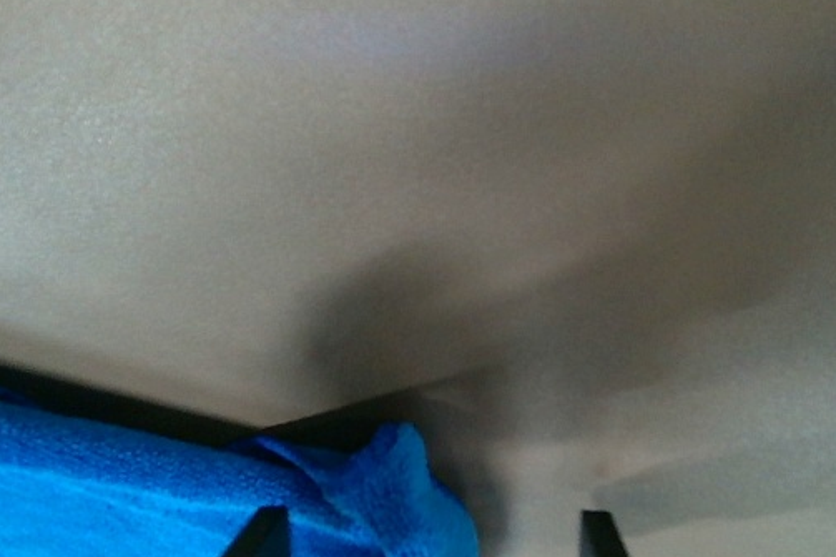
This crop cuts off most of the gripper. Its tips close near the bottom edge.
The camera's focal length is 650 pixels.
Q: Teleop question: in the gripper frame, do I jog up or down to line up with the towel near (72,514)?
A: Down
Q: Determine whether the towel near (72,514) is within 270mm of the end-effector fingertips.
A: Yep
